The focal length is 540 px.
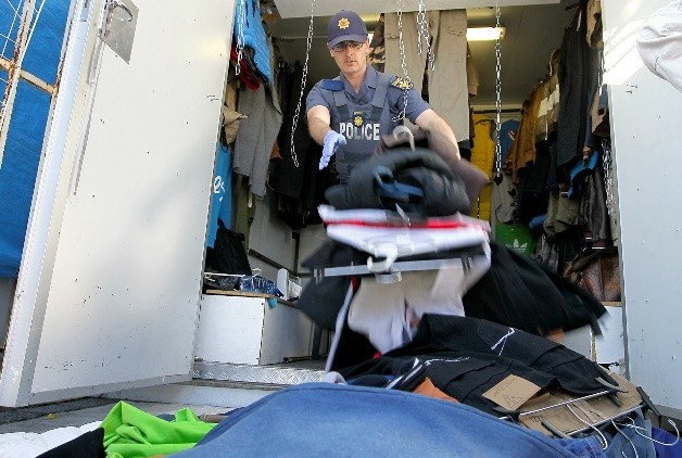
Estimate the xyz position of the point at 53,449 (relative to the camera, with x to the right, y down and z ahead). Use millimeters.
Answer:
(-397, 306, 753)

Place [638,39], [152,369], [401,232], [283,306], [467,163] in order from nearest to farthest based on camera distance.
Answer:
[401,232]
[467,163]
[638,39]
[152,369]
[283,306]

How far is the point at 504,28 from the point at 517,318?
336 cm

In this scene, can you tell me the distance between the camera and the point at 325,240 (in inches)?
39.9

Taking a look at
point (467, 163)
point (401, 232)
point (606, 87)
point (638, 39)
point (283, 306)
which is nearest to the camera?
point (401, 232)

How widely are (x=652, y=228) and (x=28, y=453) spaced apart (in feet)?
7.16

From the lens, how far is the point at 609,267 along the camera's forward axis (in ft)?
9.37

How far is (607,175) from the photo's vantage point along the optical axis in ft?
9.50

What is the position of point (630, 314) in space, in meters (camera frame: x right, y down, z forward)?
(1.19, 0.35, 2.24)

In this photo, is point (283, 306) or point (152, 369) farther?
point (283, 306)

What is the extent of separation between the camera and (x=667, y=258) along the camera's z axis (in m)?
2.04

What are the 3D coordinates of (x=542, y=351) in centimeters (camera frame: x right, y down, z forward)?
(34, 21, 92)

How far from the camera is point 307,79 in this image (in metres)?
4.52

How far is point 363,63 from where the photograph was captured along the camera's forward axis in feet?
6.47

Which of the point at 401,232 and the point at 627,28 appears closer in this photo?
the point at 401,232

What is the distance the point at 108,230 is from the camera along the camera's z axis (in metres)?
1.73

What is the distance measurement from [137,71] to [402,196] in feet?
4.43

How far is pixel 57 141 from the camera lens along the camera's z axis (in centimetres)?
149

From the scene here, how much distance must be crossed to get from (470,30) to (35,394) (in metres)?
3.48

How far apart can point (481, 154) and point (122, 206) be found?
3236 mm

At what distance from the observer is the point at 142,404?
225 centimetres

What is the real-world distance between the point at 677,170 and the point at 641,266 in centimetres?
41

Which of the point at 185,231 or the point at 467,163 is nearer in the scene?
the point at 467,163
